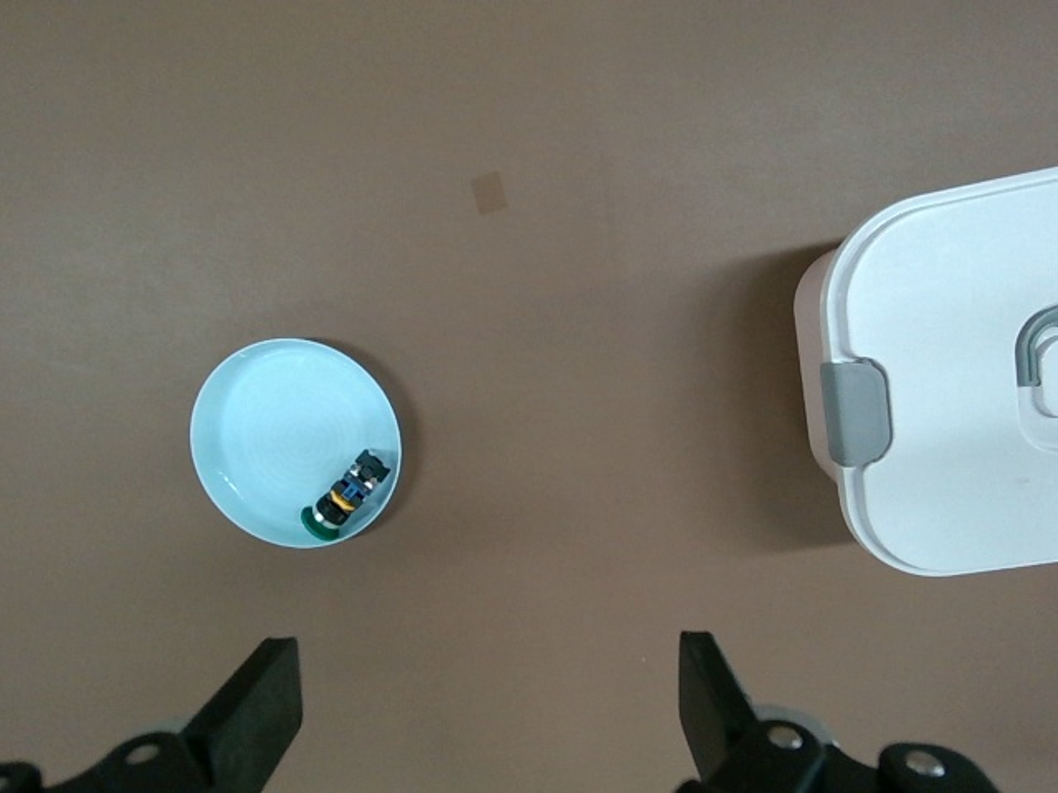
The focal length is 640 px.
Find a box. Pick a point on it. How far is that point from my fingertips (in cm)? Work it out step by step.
Where the fingertips would meet: pixel (494, 645), depth ≈ 16.4 cm
Box: pixel (959, 380), depth ≈ 38.0 cm
Ahead = object depth - fingertip depth = 38.0 - 16.4 = 21.6 cm
Right of the fingertips ≈ 26.5 cm
Down from the fingertips ≈ -7.6 cm
Total distance = √(ahead² + right² + down²) = √(21.6² + 26.5² + (-7.6)²) = 35.0 cm
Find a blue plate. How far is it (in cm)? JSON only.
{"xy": [273, 422], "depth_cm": 56.7}
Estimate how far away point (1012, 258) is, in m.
0.367
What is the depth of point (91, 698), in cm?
62.8
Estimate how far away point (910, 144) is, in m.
0.501
